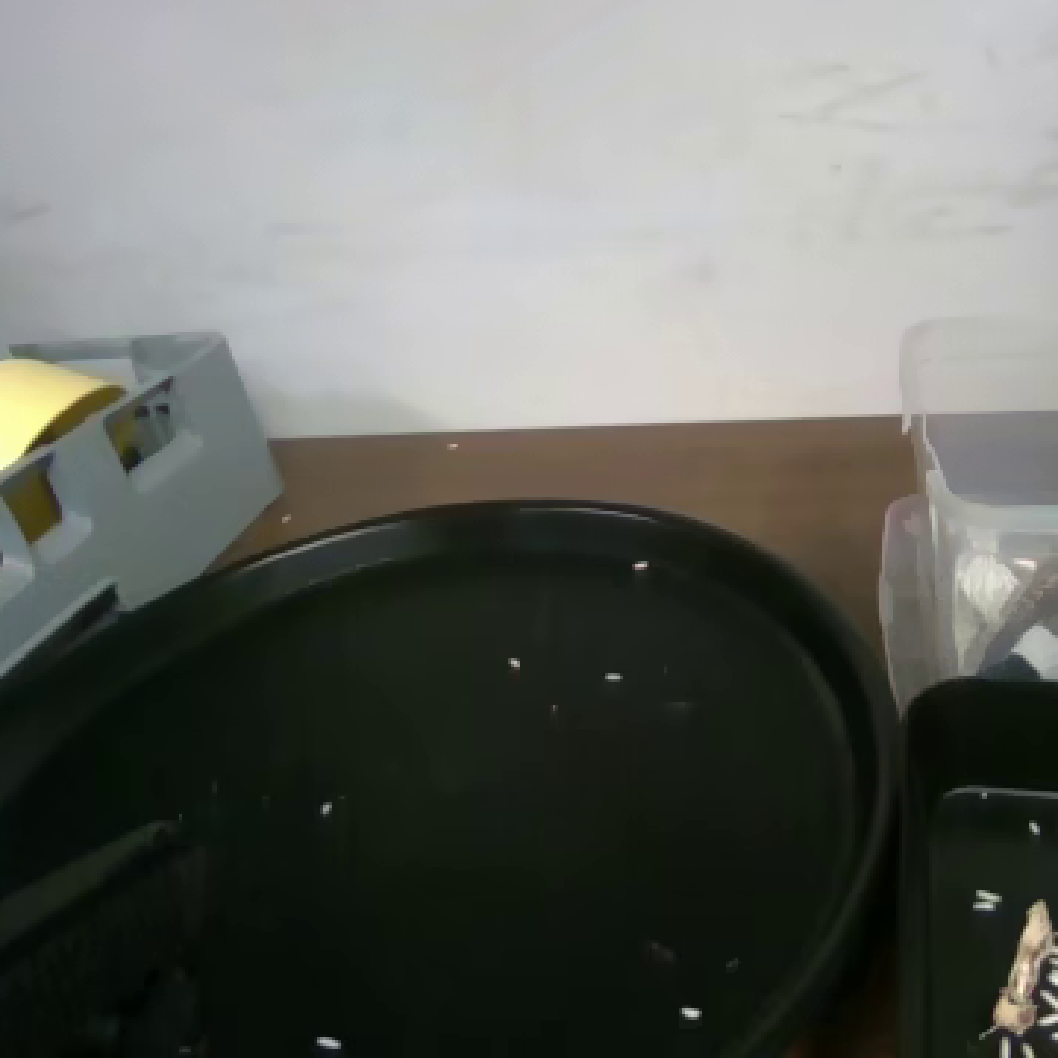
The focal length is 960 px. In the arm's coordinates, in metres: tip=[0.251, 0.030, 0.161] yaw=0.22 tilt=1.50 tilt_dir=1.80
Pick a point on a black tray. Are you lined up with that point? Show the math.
Black tray: pixel (1030, 750)
Where the gripper would land if lowered vertically: below the image
Offset right in the image ≈ 0.107 m
Offset up in the image ≈ 0.176 m
Image right, in the arm's axes = (cos(yaw), sin(yaw)) = (cos(0.22), sin(0.22)) = (0.976, 0.218)
Image up, in the arm's axes = (-sin(yaw), cos(yaw)) = (-0.218, 0.976)
Move = offset right × image right + offset up × image up = 0.107 × (0.976, 0.218) + 0.176 × (-0.218, 0.976) = (0.066, 0.195) m
Target = tip + move = (0.251, 0.030) + (0.066, 0.195) = (0.317, 0.225) m
Distance to move = √(0.066² + 0.195²) = 0.206 m
Lined up (within 0.02 m)? 0.206 ≥ 0.02, so no
